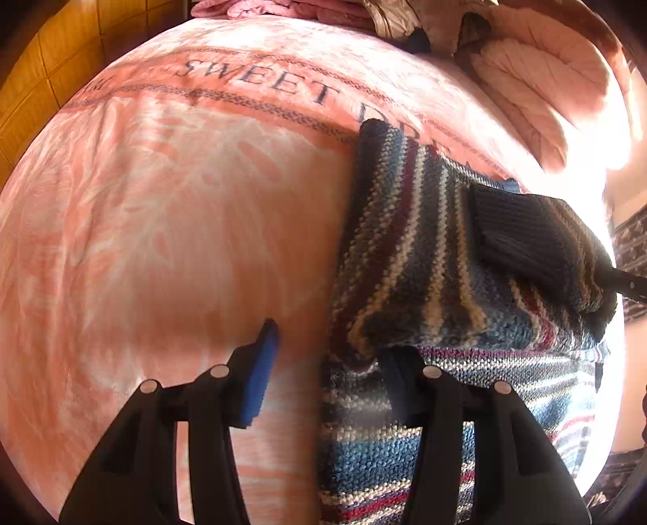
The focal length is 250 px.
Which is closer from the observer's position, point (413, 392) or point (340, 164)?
point (413, 392)

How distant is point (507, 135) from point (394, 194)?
0.395 meters

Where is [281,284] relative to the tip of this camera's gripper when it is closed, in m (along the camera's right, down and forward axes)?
(-0.023, -0.024, 0.002)

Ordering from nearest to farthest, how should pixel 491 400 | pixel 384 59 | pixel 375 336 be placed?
pixel 491 400 < pixel 375 336 < pixel 384 59

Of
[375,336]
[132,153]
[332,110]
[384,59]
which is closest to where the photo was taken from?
[375,336]

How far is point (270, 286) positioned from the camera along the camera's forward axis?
0.131 metres

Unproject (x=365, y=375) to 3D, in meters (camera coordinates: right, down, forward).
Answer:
(0.020, 0.055, 0.114)

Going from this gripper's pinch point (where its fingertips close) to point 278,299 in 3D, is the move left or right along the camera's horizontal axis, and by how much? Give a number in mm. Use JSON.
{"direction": "left", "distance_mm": 24}

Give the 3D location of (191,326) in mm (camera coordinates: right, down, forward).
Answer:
(-68, 31, 112)

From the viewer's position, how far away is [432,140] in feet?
0.730

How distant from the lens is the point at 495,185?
21.1 centimetres

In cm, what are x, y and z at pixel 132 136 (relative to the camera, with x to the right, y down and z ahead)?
(-15.8, -10.6, 13.7)

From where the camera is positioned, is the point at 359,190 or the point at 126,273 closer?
the point at 126,273

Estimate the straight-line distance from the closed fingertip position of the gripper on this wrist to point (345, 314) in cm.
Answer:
2.2

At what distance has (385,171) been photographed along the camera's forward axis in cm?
15.8

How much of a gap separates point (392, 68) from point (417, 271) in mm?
344

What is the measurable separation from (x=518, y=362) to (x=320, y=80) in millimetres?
327

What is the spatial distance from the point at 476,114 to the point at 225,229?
0.429m

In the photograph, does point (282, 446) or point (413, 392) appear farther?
point (282, 446)

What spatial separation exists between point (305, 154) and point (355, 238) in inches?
3.06

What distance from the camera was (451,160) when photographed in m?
0.202

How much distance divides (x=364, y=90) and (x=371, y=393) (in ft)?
0.932

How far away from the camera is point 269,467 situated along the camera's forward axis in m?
0.096

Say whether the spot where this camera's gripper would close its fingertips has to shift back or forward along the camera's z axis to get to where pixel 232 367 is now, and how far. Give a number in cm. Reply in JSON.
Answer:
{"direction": "back", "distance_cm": 4.9}

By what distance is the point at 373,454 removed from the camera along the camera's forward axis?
10.1cm

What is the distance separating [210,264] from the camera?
12.6 centimetres

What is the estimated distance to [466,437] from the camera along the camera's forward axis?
114 millimetres
